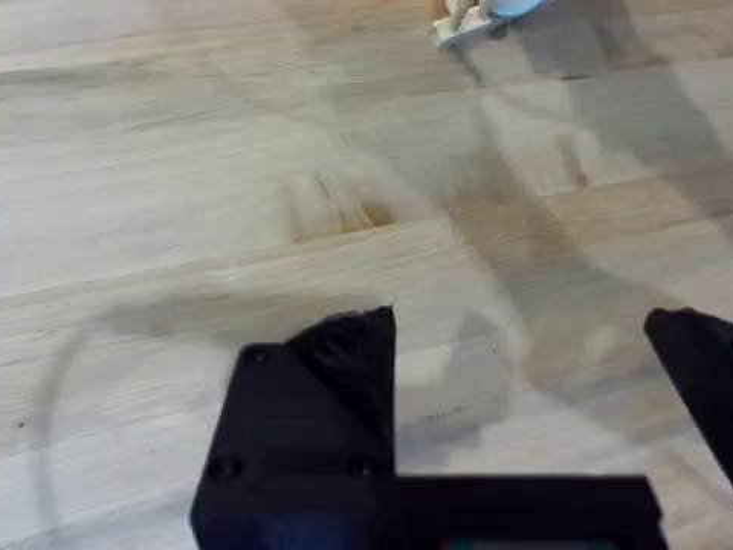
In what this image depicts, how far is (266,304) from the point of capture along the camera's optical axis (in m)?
0.373

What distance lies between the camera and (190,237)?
36.8cm

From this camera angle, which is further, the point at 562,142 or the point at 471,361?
the point at 562,142

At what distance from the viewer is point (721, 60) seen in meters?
0.478

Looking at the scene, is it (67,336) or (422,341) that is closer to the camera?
(67,336)

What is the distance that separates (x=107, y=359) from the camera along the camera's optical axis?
349mm

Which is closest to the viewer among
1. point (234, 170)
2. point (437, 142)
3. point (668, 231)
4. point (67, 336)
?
point (67, 336)

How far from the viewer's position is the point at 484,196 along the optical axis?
41.5 cm

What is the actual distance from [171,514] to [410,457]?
154 millimetres

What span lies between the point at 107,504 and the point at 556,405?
30.7 centimetres

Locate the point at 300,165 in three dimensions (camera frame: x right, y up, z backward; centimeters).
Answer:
(-4.5, 7.5, -38.8)

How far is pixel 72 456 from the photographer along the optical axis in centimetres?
33.9

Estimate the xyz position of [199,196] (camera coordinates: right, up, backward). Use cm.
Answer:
(-10.9, 5.2, -37.2)

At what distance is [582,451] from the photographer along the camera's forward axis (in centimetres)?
40.8

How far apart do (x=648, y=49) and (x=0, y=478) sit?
0.561 metres

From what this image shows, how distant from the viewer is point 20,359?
0.340 meters

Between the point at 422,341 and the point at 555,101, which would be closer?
the point at 422,341

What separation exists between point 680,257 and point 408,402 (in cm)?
25.8

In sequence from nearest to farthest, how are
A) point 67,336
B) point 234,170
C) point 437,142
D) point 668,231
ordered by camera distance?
point 67,336, point 234,170, point 437,142, point 668,231

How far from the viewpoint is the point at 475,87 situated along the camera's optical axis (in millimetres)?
424

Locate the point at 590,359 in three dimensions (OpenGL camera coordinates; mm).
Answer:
(172, -65, -418)

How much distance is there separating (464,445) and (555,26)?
337 millimetres

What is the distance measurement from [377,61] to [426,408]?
25.3 cm
